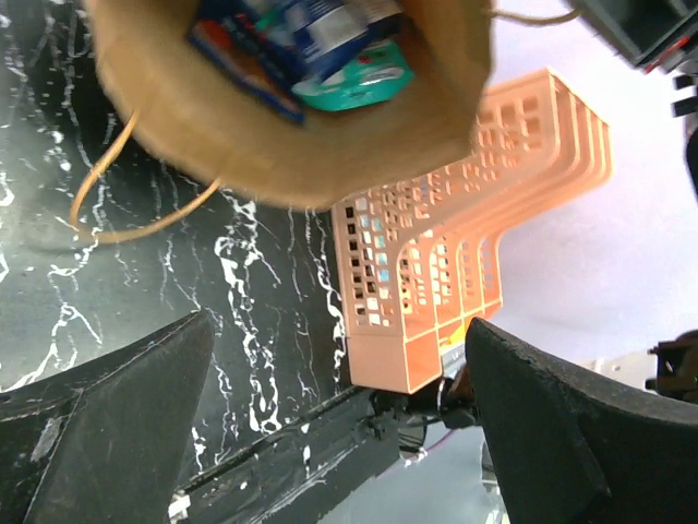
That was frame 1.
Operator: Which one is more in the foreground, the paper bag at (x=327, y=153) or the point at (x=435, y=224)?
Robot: paper bag at (x=327, y=153)
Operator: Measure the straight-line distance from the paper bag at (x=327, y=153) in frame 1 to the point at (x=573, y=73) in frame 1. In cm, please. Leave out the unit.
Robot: 58.1
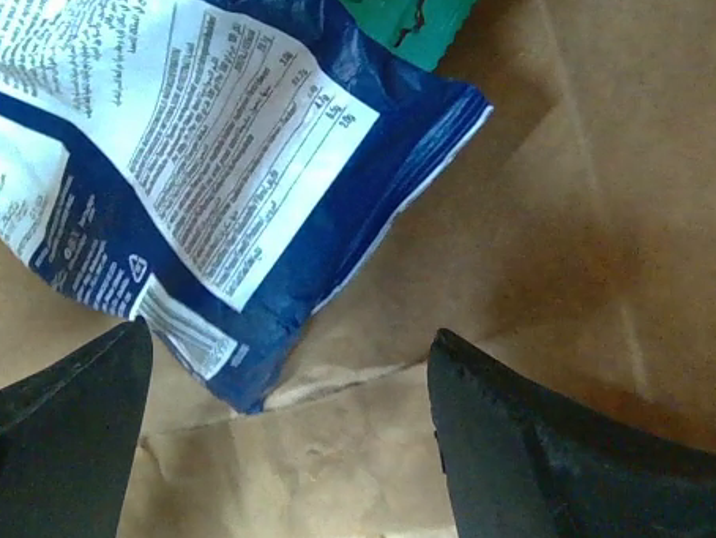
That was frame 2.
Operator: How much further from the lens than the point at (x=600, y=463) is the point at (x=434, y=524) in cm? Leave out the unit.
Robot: 10.1
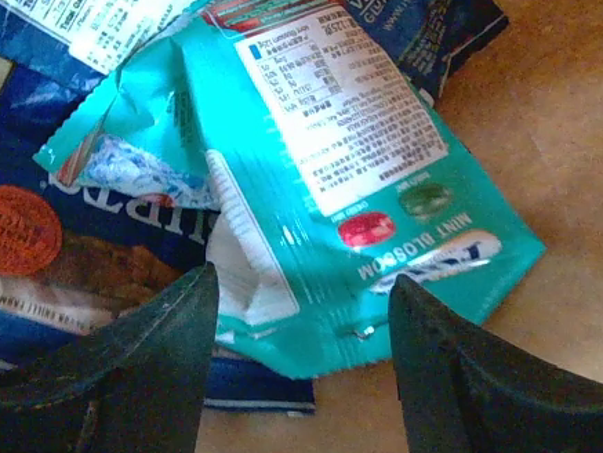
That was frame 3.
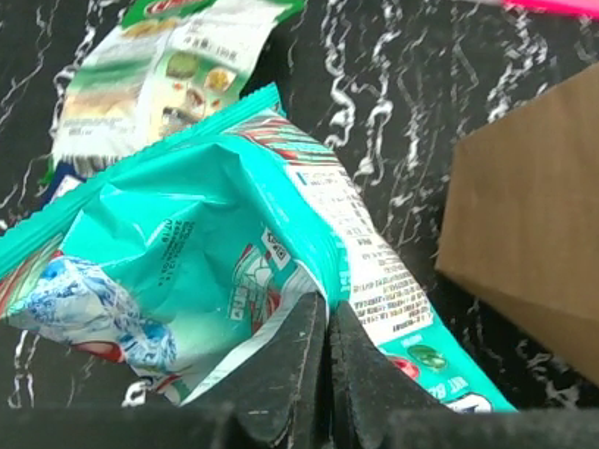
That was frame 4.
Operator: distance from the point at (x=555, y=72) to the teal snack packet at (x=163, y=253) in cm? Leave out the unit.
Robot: 60.3
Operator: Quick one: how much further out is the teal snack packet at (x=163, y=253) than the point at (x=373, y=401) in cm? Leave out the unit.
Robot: 8.1
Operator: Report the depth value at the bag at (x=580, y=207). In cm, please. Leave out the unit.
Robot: 27.1
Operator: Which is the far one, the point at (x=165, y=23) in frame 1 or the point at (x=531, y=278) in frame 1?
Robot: point at (x=531, y=278) in frame 1
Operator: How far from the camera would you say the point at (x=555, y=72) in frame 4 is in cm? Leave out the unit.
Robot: 63.5
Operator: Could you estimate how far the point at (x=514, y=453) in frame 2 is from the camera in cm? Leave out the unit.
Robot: 9.3
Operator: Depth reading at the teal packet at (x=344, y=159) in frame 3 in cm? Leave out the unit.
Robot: 16.4
